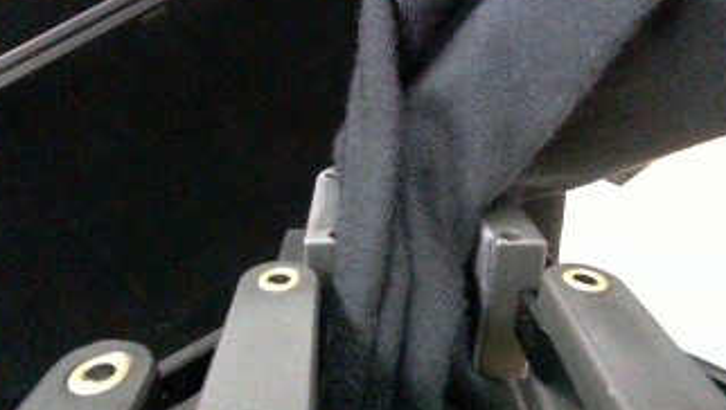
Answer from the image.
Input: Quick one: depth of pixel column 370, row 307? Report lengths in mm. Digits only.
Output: 76
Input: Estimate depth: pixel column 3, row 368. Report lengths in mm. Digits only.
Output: 1032
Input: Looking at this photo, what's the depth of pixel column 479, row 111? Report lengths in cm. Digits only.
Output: 8.1
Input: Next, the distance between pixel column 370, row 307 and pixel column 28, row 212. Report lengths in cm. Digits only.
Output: 104.9
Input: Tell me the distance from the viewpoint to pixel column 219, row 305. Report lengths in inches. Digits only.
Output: 45.0
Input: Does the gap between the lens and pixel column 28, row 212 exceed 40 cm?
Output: Yes.
